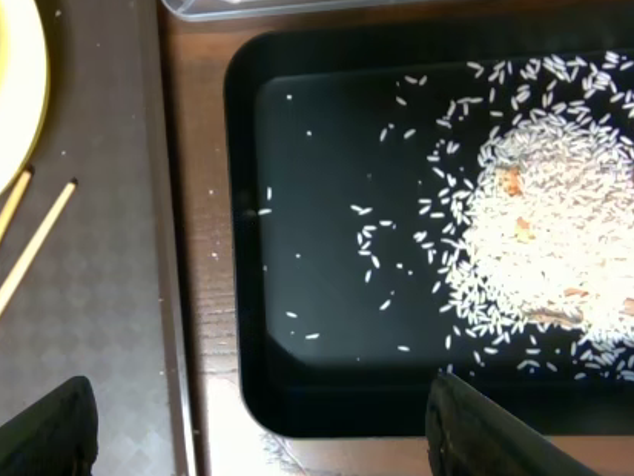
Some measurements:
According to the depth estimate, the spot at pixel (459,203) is 10.5 inches from the camera.
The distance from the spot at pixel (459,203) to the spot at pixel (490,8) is 3.9 inches.
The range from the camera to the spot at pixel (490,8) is 10.3 inches.
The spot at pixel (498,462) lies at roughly 2.8 inches from the camera.
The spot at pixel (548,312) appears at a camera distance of 10.6 inches.
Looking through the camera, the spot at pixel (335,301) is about 10.6 inches away.
